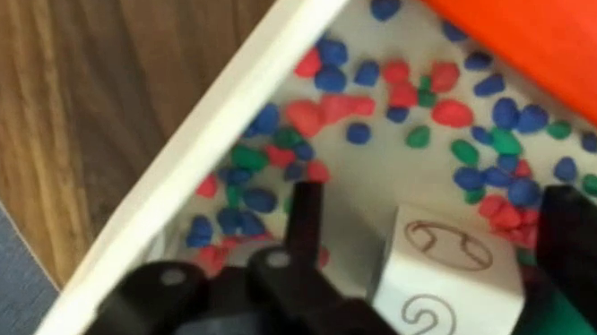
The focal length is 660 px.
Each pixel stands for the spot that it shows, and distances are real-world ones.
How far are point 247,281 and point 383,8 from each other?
0.234 feet

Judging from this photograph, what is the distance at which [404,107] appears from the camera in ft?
0.528

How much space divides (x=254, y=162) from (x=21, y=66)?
0.061 meters

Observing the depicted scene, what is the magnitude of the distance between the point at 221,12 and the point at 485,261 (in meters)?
0.088

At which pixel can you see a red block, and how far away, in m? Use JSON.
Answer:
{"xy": [576, 4], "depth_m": 0.131}

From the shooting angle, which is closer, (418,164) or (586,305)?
(586,305)

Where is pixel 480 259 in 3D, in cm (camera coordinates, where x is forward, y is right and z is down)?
(16.1, 4.5, 2.3)

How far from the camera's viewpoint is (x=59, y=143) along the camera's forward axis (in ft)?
0.553

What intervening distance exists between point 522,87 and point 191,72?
0.080m

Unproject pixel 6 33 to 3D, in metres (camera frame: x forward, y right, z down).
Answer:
(0.158, -0.070, -0.032)

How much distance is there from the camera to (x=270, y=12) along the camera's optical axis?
0.151 meters

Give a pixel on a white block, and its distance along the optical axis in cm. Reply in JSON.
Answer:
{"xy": [455, 283], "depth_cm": 15.3}

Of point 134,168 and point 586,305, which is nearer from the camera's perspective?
point 586,305

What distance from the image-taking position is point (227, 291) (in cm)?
12.2

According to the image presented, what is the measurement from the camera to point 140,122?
0.544 feet

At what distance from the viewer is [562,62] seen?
137 mm

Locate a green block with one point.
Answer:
[563, 331]

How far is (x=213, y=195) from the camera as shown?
17.1cm

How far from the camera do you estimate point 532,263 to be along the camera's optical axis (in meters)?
0.176
